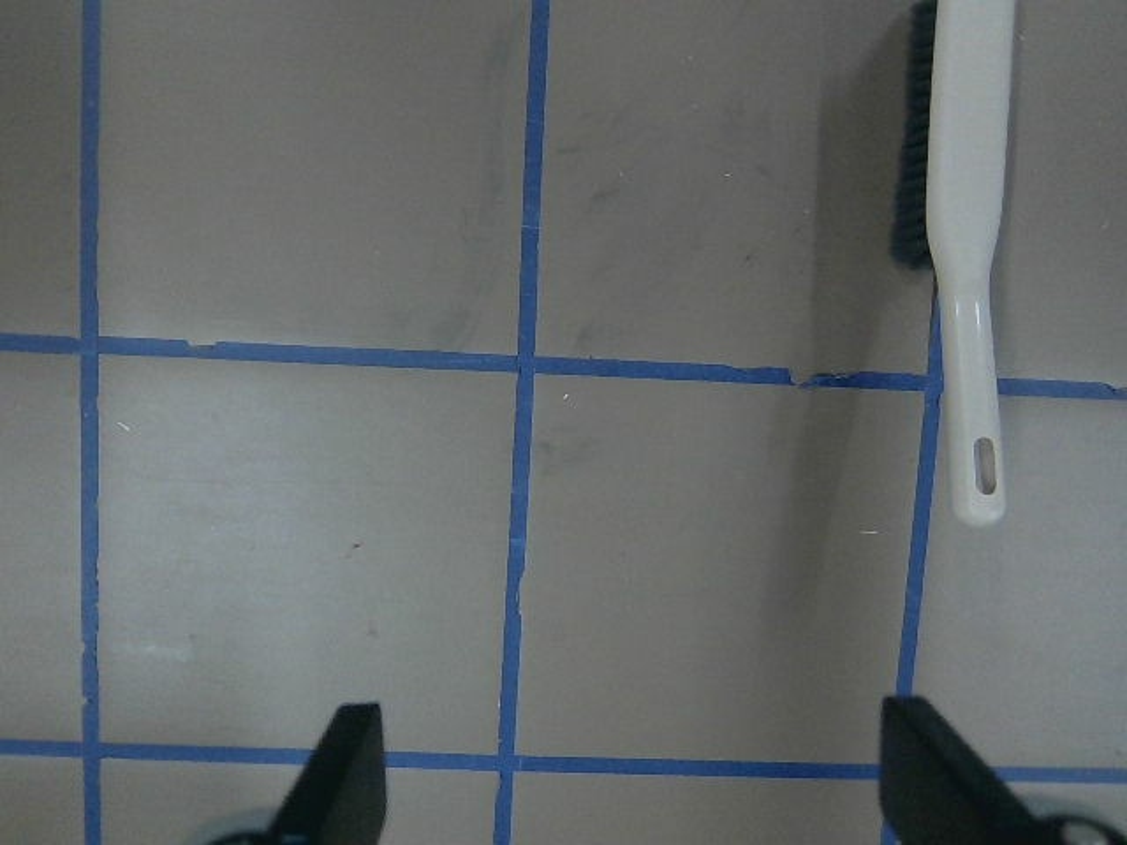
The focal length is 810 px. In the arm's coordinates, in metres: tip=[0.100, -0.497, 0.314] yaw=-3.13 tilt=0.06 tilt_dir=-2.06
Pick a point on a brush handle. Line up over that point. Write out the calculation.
Brush handle: at (972, 27)
Going straight down, the gripper lands at: (574, 502)
Gap right in the picture ≈ 0.202 m
Gap up in the picture ≈ 0.243 m
Picture right, in the arm's axes = (cos(yaw), sin(yaw)) = (cos(-3.13), sin(-3.13)) = (-1.000, -0.012)
Picture up, in the arm's axes = (-sin(yaw), cos(yaw)) = (0.012, -1.000)
Move = gap right × picture right + gap up × picture up = 0.202 × (-1.000, -0.012) + 0.243 × (0.012, -1.000) = (-0.199, -0.245) m
Goal = tip + move = (0.100, -0.497) + (-0.199, -0.245) = (-0.099, -0.742) m
Distance to move = √((-0.199)² + (-0.245)²) = 0.316 m
Lined up before moving (within 0.02 m)? 0.316 ≥ 0.02, so no
